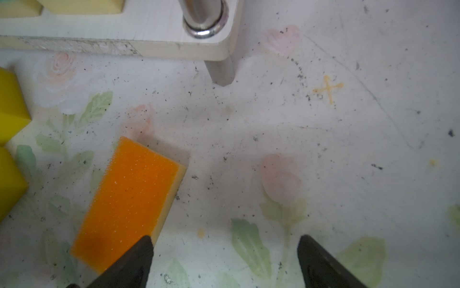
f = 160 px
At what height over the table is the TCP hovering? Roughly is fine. Around 6cm.
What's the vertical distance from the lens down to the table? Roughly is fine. Around 16cm.
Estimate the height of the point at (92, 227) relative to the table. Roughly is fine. Around 2cm.
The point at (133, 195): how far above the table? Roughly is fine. Around 2cm.
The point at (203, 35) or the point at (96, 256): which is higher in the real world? The point at (203, 35).
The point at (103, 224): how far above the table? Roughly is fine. Around 2cm.
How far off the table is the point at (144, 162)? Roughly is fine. Around 2cm.
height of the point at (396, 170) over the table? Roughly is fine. Around 0cm.
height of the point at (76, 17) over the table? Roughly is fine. Around 7cm.
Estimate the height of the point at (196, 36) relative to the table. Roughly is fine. Around 7cm.
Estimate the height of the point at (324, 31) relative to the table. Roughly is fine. Around 0cm.
